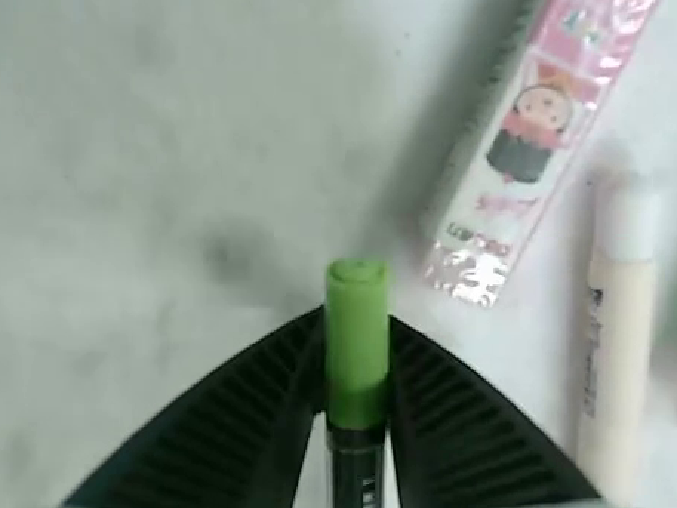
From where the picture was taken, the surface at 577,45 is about 11.2 cm away.
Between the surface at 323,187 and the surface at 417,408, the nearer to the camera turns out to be the surface at 417,408.
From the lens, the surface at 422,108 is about 12.1 cm away.
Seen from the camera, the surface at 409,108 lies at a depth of 12.1 cm.
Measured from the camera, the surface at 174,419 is 10.2 cm away.
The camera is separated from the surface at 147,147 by 12.4 cm.
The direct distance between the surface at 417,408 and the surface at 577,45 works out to 6.7 cm.
